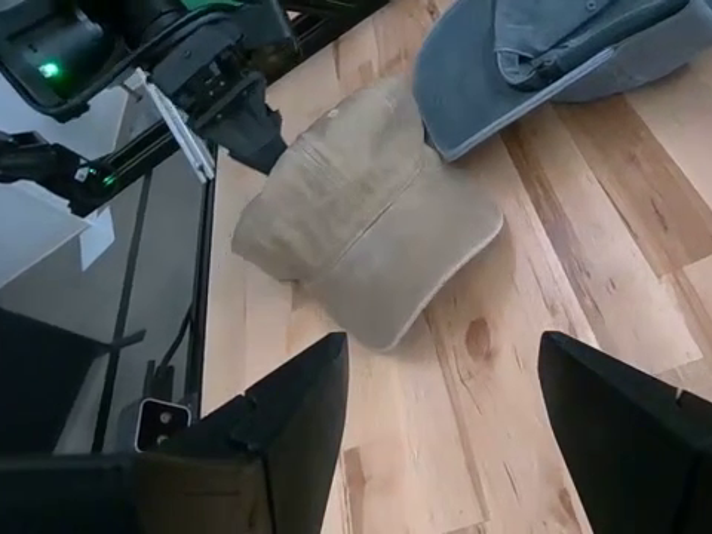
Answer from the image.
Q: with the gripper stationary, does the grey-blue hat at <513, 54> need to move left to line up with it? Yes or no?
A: Yes
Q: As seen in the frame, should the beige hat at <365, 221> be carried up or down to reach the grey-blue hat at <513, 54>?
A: up
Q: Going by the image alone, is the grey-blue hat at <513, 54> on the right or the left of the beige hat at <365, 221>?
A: right
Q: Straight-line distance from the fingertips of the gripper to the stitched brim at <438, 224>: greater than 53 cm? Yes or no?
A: No
